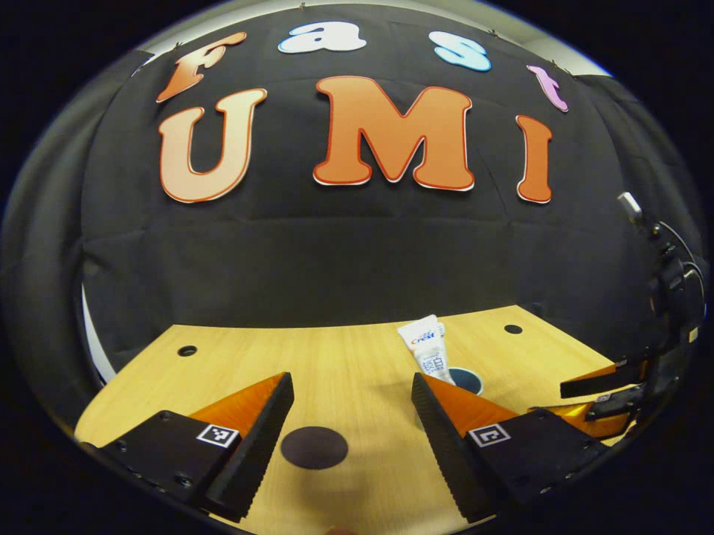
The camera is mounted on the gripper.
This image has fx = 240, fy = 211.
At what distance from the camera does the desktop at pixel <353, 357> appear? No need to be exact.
52 centimetres.
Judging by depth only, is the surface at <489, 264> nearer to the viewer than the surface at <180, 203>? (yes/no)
No.
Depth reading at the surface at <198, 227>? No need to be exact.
51 centimetres.
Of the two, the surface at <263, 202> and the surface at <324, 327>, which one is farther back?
The surface at <324, 327>.
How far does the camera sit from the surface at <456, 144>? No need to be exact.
47 centimetres.
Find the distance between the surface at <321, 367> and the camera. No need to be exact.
48 centimetres.
